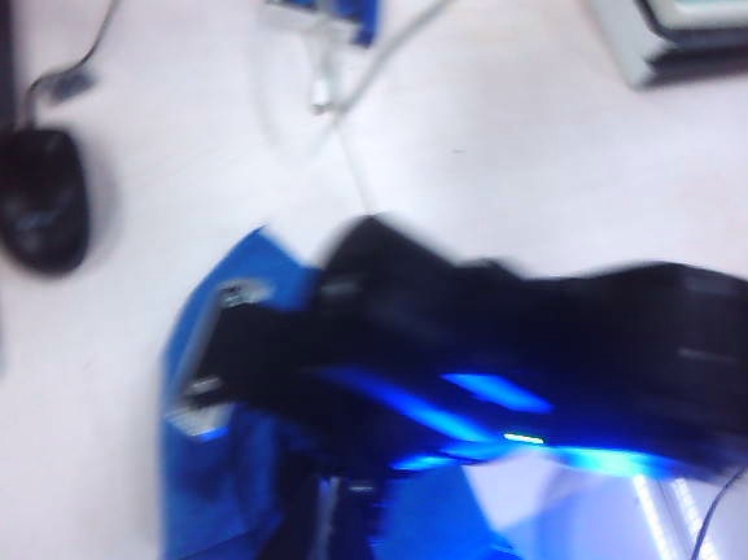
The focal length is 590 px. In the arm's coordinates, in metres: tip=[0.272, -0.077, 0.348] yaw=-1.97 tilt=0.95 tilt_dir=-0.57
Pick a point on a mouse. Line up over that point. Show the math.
Mouse: at (38, 197)
Where the gripper would land: (251, 508)
Offset right in the image ~ -0.153 m
Offset up in the image ~ 0.177 m
Image right, in the arm's axes = (cos(yaw), sin(yaw)) = (cos(-1.97), sin(-1.97)) = (-0.389, -0.921)
Image up, in the arm's axes = (-sin(yaw), cos(yaw)) = (0.921, -0.389)
Move = offset right * image right + offset up * image up = -0.153 * (-0.389, -0.921) + 0.177 * (0.921, -0.389) = (0.223, 0.072) m
Target = tip + move = (0.272, -0.077) + (0.223, 0.072) = (0.495, -0.005) m
Length of the move = sqrt(0.223**2 + 0.072**2) = 0.234 m
Lined up already (within 0.02 m)? 0.234 >= 0.02, so no
